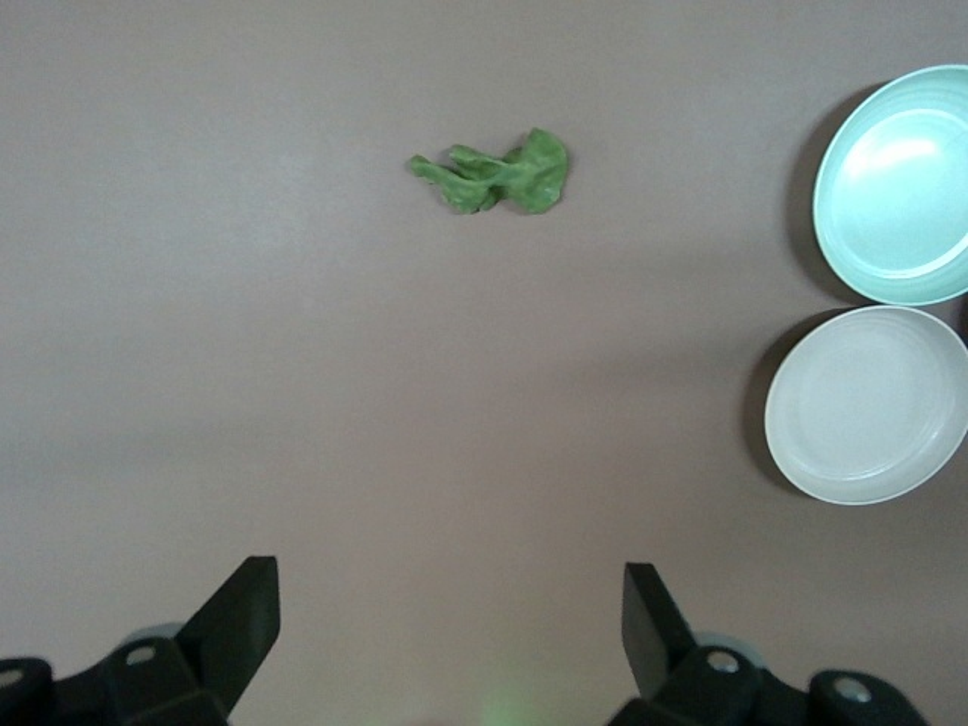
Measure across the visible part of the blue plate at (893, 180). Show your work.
Physical span ≈ 18.5 cm
Edges: (890, 83), (890, 303)
Span in the image = 303 - 83 = 220 px
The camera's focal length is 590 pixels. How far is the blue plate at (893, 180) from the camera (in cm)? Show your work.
Depth = focal length × physical span / span in the image = 590 × 18.5 / 220 = 49.6 cm
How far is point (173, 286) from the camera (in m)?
0.54
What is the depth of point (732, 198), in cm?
52.5
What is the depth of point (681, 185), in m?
0.52
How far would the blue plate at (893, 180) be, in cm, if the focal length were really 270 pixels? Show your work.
Depth = focal length × physical span / span in the image = 270 × 18.5 / 220 = 22.7 cm
